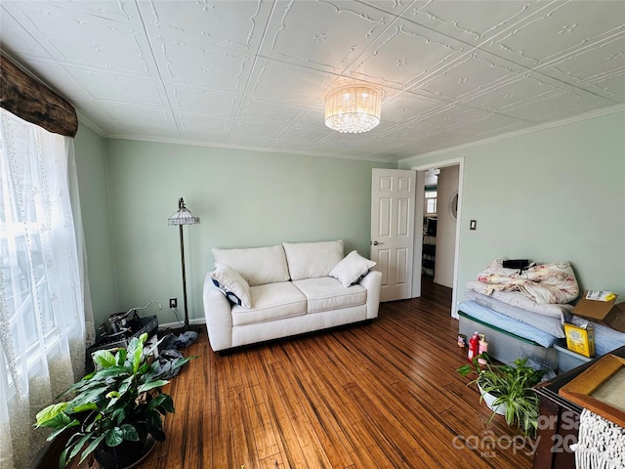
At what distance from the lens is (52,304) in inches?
61.5

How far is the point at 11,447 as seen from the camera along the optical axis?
1.12 m

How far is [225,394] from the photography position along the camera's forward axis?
192cm

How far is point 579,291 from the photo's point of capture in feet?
7.06

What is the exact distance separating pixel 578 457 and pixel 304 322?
212cm

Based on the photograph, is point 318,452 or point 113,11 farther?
point 318,452

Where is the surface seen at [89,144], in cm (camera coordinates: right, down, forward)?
(-206, -83, 229)

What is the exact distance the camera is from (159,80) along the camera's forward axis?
155 cm

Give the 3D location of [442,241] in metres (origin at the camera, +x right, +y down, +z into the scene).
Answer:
(2.47, 0.14, 4.70)

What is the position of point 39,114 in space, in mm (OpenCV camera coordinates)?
(-1590, -697, 1445)

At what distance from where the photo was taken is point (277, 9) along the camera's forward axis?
989 mm

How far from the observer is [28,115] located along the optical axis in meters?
1.37

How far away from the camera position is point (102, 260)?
2.45m

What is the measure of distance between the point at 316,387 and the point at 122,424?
126 cm

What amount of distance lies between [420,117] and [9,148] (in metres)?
2.72

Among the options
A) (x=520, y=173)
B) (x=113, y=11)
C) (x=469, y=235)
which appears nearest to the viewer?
(x=113, y=11)

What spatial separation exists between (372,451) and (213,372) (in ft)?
4.71

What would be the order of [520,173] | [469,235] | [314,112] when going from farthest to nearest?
[469,235] → [520,173] → [314,112]

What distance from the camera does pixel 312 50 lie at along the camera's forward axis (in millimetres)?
1241

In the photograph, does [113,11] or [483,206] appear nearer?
[113,11]

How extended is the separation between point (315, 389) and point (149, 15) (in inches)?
95.4

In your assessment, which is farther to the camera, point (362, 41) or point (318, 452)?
point (318, 452)

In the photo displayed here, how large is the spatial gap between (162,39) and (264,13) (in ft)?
1.74
